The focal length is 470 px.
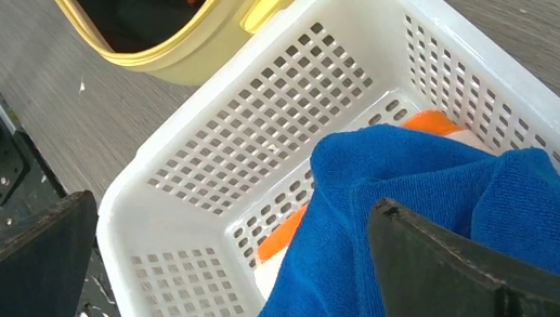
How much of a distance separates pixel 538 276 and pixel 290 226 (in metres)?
0.239

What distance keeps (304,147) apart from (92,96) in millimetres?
294

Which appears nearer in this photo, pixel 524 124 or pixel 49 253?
pixel 49 253

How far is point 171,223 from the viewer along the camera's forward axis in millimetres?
359

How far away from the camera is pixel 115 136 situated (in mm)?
494

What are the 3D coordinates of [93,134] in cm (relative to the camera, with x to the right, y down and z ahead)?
(-21.1, -2.7, 51.2)

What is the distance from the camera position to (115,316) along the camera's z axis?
1.448ft

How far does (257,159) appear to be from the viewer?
1.165 ft

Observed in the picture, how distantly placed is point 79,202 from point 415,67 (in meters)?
0.237

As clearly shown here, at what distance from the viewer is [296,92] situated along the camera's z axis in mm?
327

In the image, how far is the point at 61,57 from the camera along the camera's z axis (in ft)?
1.888

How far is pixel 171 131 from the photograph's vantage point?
0.313m

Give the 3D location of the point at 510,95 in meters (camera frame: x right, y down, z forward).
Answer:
(0.103, -0.028, 0.218)

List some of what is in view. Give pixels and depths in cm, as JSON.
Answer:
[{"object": "blue towel", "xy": [513, 210], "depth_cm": 18.6}]

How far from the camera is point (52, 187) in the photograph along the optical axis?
52.5cm

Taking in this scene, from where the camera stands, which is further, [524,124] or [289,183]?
[289,183]

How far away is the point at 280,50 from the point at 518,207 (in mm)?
165

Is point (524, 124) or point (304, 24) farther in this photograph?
point (304, 24)
